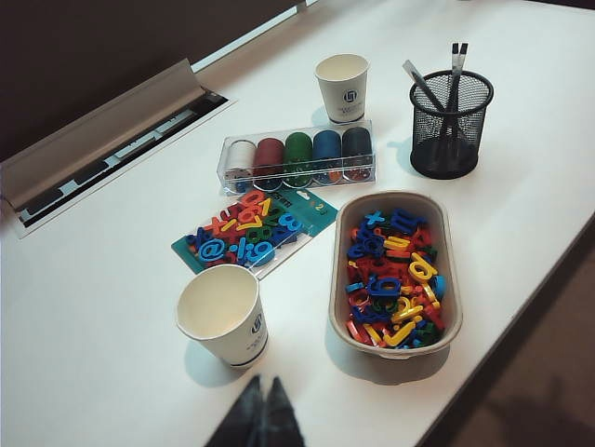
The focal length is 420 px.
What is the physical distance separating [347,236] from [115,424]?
288 mm

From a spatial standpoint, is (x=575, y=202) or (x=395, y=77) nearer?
(x=575, y=202)

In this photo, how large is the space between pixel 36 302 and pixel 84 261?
7.0 centimetres

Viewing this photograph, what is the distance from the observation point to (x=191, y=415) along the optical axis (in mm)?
388

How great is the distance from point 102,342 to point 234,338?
19.3 cm

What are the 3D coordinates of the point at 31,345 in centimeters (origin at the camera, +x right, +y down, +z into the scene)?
(-30.4, 13.4, 46.9)

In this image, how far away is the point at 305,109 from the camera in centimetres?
68.6

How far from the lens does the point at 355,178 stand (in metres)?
0.548

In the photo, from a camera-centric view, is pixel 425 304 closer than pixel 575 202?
Yes

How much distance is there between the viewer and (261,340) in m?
0.394

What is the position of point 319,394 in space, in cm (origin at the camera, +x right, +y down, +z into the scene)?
(1.2, 15.3, 38.1)

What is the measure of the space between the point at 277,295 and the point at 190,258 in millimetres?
128

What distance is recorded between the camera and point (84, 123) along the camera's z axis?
68.5 centimetres

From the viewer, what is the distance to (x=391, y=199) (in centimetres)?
46.7

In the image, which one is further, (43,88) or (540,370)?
(540,370)

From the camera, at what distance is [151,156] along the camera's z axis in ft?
2.202

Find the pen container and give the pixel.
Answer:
(449, 126)

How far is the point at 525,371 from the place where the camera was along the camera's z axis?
100.6 centimetres
